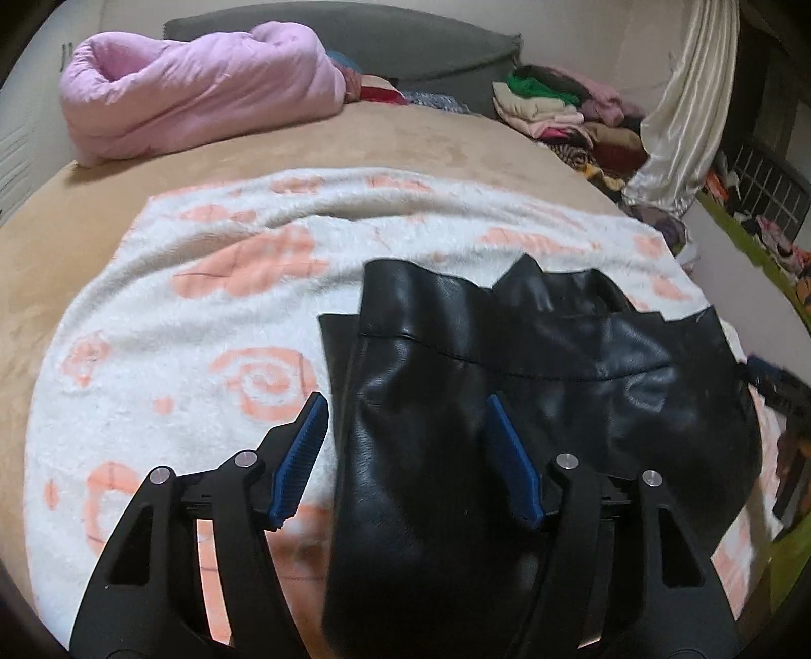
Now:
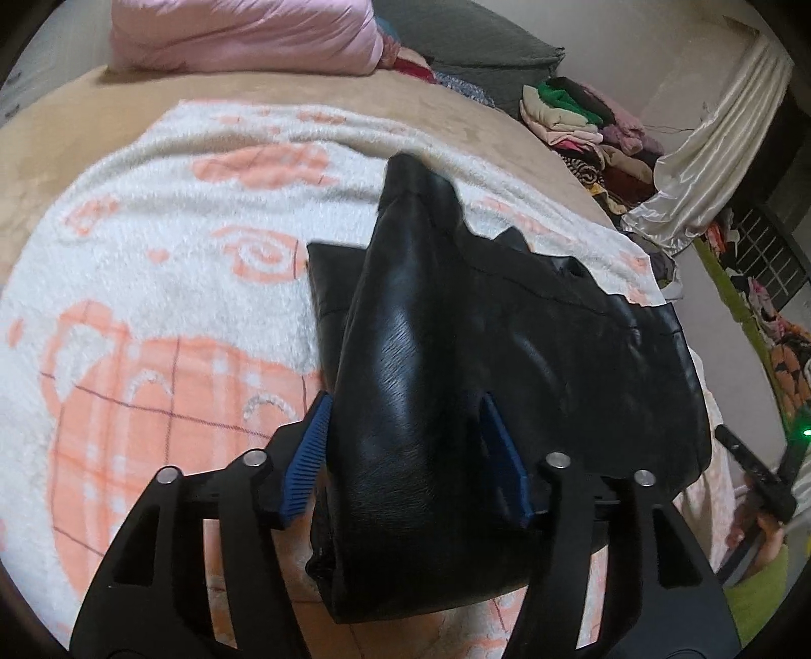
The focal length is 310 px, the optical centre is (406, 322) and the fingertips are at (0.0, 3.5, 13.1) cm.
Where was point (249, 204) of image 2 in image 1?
[241, 319]
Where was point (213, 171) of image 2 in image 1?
[196, 283]
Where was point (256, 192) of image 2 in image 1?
[246, 300]
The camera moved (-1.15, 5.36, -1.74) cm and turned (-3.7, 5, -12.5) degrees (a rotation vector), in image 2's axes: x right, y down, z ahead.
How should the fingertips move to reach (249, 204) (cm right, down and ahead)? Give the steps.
Match in image 1: (241, 319)
Lens distortion: too large to triangulate
Estimated depth ≈ 22.3 cm
Right of the camera ≈ -13.2 cm
Down from the camera ≈ -9.9 cm
From the fingertips = (right, down, depth) − fingertips = (-13.2, -9.9, 22.3) − (0.0, 3.5, 13.1) = (-13.2, -13.4, 9.2) cm
Between the fingers? no
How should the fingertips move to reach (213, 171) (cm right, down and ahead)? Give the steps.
Match in image 1: (196, 283)
Lens distortion: too large to triangulate
Estimated depth ≈ 22.4 cm
Right of the camera ≈ -18.2 cm
Down from the camera ≈ -14.2 cm
From the fingertips = (right, down, depth) − fingertips = (-18.2, -14.2, 22.4) − (0.0, 3.5, 13.1) = (-18.2, -17.7, 9.3) cm
Between the fingers? no
